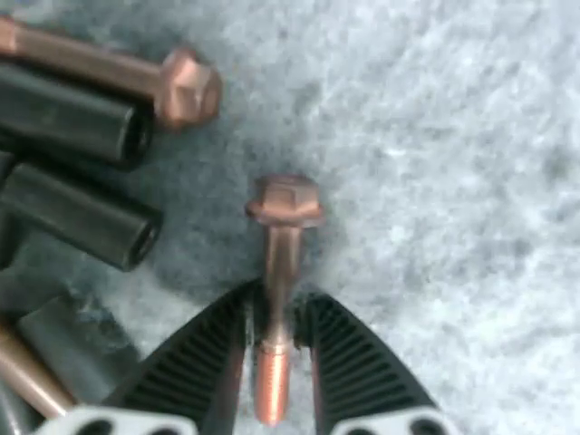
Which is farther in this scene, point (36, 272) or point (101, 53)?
point (36, 272)

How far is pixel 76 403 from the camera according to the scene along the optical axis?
0.356 feet

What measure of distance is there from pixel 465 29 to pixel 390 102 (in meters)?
0.022

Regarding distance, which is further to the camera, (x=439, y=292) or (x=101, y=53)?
(x=439, y=292)

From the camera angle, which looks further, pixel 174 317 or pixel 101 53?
pixel 174 317

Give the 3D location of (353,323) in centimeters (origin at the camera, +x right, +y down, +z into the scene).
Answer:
(1.3, 2.7, 10.4)

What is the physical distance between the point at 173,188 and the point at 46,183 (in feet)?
0.091

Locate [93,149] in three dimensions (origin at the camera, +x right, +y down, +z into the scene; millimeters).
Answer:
(-45, -15, 90)

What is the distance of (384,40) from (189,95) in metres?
0.045

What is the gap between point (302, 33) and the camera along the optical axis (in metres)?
0.093

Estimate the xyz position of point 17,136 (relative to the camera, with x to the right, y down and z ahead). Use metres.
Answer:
(-0.063, -0.018, 0.091)

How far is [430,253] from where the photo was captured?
0.348ft

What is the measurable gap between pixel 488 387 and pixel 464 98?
8.0cm

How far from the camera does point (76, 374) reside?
4.16 inches

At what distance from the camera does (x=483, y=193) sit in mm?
102

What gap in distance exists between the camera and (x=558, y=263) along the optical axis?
10.6cm

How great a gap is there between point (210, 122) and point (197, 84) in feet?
0.044

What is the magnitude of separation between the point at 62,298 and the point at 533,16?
0.134 metres

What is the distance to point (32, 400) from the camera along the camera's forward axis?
10.5 centimetres

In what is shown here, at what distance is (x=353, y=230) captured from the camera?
10.5 cm

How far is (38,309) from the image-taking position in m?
0.106
